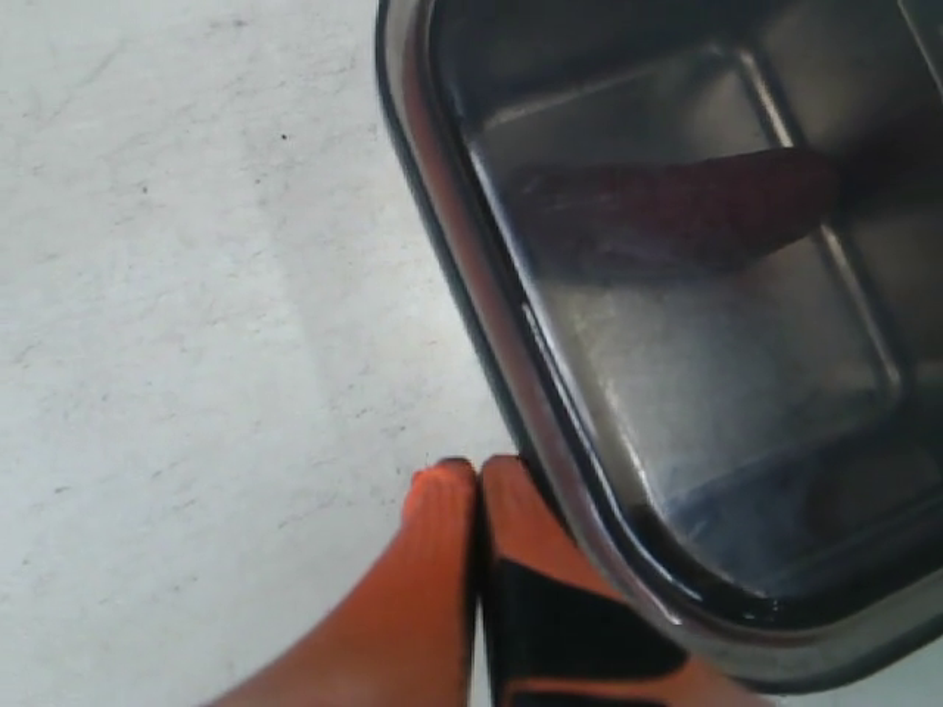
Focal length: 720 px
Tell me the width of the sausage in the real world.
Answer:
around 30 mm
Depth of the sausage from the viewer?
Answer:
around 184 mm
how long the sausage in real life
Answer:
around 85 mm
